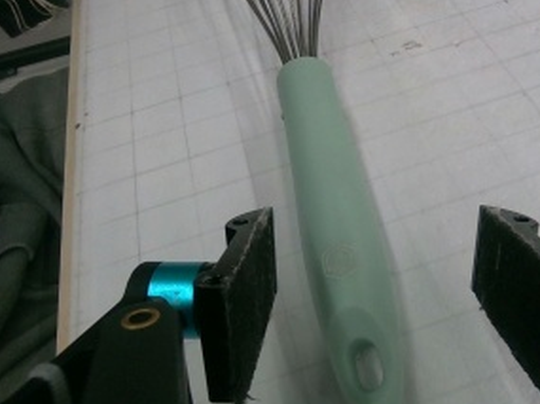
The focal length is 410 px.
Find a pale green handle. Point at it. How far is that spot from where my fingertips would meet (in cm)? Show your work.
Where the fingertips would meet: at (366, 254), depth ≈ 11.2 cm
Pale green handle: at (340, 224), depth ≈ 10.9 cm
Forward = object depth - fingertip depth = 10.9 - 11.2 = -0.3 cm
Right of the fingertips ≈ -0.7 cm
Down from the fingertips ≈ -0.8 cm
Straight-line distance = sqrt(forward^2 + right^2 + down^2) = sqrt((-0.3)^2 + (-0.7)^2 + (-0.8)^2) = 1.1 cm
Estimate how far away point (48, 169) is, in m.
0.29
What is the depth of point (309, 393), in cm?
12.3
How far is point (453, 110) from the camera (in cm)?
17.1
